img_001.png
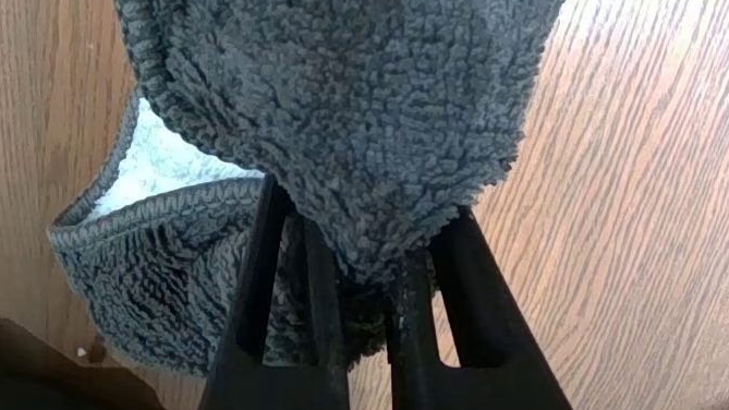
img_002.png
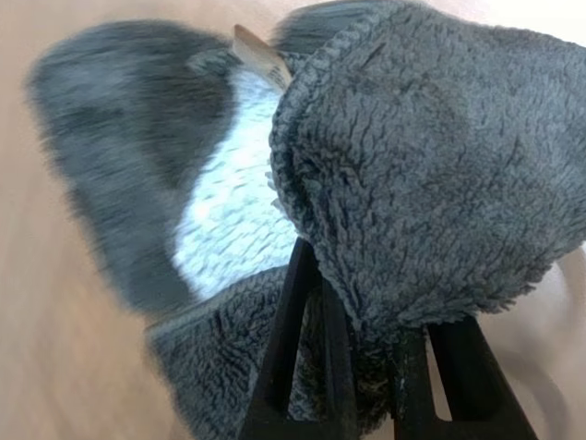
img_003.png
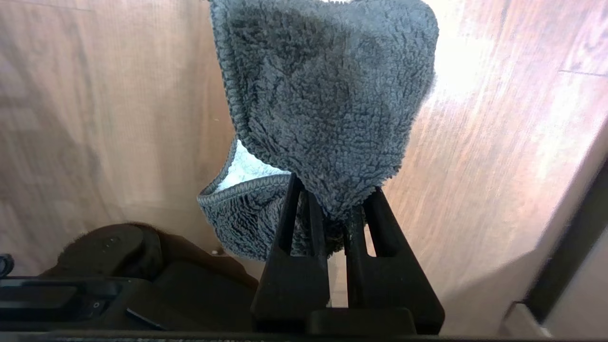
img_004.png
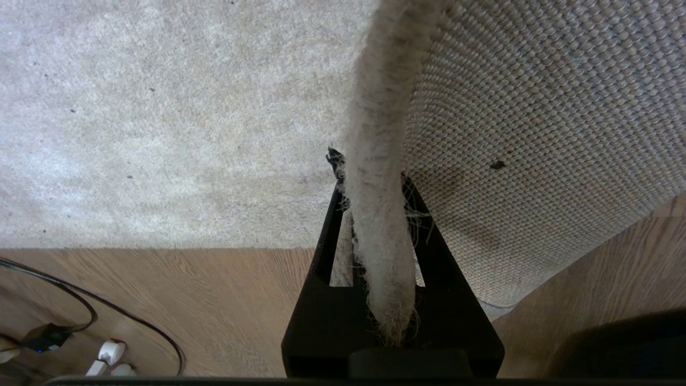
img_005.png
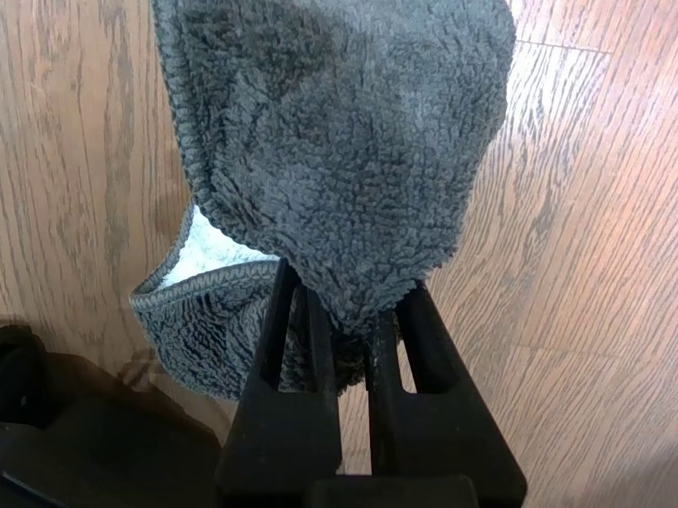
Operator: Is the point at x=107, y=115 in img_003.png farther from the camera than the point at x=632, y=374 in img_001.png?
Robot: no
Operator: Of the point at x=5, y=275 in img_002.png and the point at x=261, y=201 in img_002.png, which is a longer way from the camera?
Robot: point at x=5, y=275 in img_002.png
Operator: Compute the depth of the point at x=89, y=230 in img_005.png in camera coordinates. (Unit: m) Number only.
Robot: 0.435
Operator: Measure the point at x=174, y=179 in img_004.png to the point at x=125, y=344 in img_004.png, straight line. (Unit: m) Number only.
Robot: 0.570
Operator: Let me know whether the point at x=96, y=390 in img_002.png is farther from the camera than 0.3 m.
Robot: no
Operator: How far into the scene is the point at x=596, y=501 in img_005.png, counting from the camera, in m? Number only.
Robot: 0.583
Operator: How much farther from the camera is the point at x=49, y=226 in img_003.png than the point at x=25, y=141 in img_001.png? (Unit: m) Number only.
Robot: 0.084
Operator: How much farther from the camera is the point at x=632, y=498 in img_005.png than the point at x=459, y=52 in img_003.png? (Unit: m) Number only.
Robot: 0.195
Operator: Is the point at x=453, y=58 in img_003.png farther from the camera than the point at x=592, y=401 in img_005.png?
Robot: no
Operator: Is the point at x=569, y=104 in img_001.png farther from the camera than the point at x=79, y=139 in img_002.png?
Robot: yes
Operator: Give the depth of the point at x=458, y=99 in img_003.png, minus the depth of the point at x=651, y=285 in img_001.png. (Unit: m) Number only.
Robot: -0.094
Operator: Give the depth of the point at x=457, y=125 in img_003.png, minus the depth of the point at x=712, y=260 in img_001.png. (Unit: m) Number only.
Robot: -0.075
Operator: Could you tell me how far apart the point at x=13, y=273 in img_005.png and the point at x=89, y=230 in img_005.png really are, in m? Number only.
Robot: 0.094
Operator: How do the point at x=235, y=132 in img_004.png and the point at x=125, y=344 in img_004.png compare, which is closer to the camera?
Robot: point at x=235, y=132 in img_004.png
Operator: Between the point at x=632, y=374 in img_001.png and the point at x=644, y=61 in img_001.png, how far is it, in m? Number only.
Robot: 0.234
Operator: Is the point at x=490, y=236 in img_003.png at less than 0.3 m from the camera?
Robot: no
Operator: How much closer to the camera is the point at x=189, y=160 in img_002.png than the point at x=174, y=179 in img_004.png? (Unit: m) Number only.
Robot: 0.232
